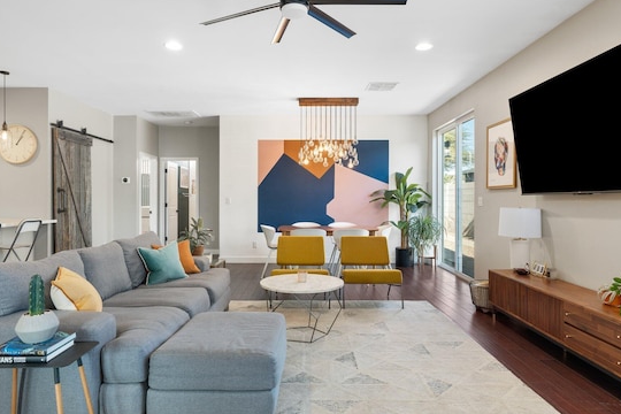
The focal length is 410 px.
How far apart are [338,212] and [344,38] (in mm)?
4095

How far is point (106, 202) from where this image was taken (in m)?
7.53

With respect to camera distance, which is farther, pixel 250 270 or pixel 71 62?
pixel 250 270

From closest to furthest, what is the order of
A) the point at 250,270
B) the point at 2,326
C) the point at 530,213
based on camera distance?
the point at 2,326, the point at 530,213, the point at 250,270

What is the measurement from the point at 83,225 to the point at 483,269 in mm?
6066

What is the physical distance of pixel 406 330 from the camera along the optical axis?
12.4ft

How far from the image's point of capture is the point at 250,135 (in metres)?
7.60

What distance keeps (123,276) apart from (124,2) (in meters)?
2.24

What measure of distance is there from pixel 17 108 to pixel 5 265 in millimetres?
4445

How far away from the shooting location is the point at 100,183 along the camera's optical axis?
7.26 meters

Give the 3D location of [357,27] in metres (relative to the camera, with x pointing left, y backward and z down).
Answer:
(-0.43, -3.76, -1.67)

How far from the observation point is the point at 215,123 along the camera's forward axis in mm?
8492

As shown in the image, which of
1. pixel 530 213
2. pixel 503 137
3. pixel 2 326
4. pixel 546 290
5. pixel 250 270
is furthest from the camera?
pixel 250 270

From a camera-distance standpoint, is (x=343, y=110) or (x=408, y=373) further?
(x=343, y=110)

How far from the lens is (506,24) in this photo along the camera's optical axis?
12.1 feet

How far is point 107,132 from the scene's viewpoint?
7442mm

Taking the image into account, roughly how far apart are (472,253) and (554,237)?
2320 millimetres

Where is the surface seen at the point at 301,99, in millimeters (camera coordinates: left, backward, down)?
(138, -6398, -1698)

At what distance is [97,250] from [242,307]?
1.71m

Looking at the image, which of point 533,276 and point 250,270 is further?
point 250,270

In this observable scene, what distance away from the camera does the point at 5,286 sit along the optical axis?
2.19 meters

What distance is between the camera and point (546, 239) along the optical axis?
3.96 metres

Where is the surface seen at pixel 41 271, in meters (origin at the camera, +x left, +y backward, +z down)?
(1.66, -2.50, 0.40)
